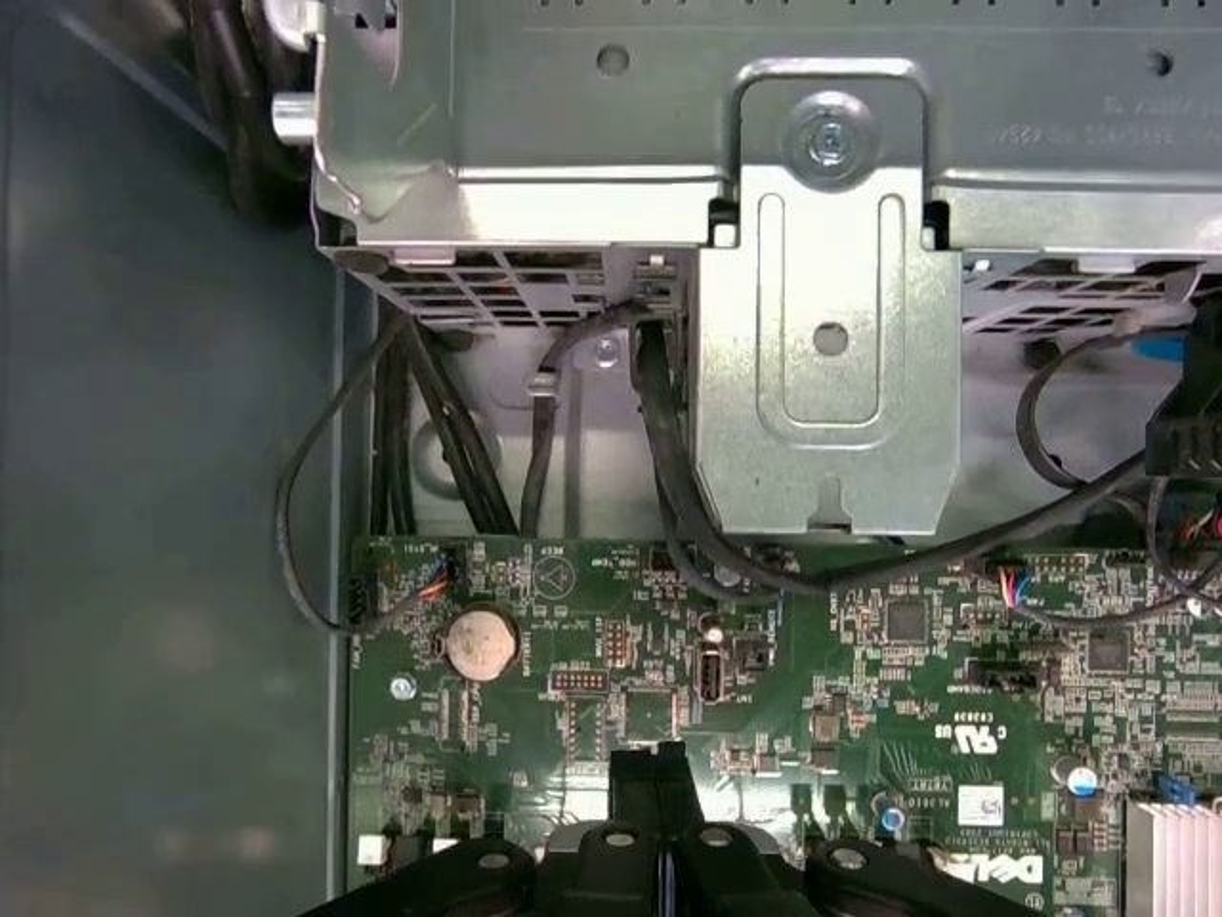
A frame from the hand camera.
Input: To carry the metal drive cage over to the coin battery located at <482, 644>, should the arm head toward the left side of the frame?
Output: Yes
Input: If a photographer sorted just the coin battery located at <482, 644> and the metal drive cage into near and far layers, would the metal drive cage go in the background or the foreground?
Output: The foreground
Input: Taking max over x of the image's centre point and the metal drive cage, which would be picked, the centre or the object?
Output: The object
